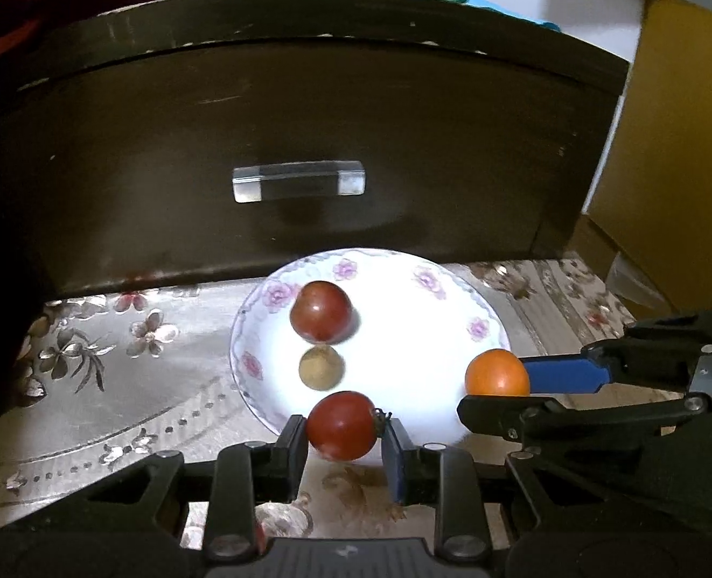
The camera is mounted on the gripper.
**What's the straight distance from the spot at (x=30, y=213) over to the spot at (x=554, y=566)? (in mm) Reply in plain English.**
Somewhere around 359 millimeters.

**How far does the camera sit from the spot at (x=590, y=339)? (in mm) Reply in plain English.**
I'd say 302 millimeters.

**In the actual world, the spot at (x=623, y=243) is how far from the spot at (x=405, y=238)? (in mm) Reply in plain English.**
My estimate is 699 millimeters.

**The spot at (x=199, y=328) — depth? (in mm) Reply in plain English.**
About 283 millimeters from the camera.

**When you look at this photo, can you tell me which of the two, the spot at (x=405, y=238) or the spot at (x=554, y=566), is positioned farther away from the camera that took it? Reply in plain English.**
The farther one is the spot at (x=405, y=238).

**What distance separates the spot at (x=172, y=381) from the camera? (in mm) Reply in plain English.**
The camera is 248 millimeters from the spot at (x=172, y=381).

**Less than 500 millimeters from the camera: is that where the spot at (x=623, y=243) is? Write 1 for yes and 0 for no.**
0

**How far apart, point to point, are the spot at (x=172, y=381) and the spot at (x=590, y=339)? (in mm) Reply in plain English.**
I get 333 millimeters.

